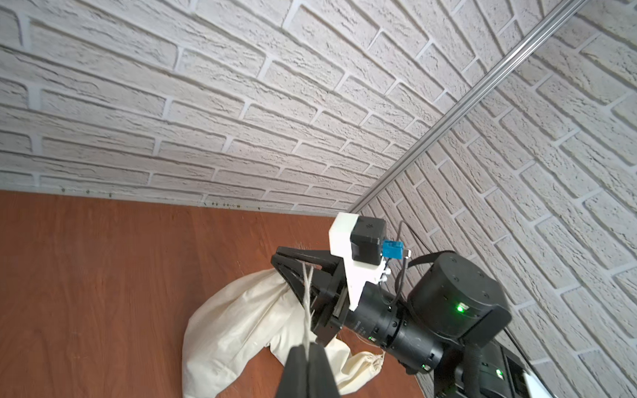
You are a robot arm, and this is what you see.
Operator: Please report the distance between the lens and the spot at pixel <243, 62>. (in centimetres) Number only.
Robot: 46.5
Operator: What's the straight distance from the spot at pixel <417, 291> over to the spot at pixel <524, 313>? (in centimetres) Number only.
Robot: 58.8
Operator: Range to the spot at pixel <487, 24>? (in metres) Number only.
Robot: 0.619
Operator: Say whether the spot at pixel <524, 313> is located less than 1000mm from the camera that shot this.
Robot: Yes
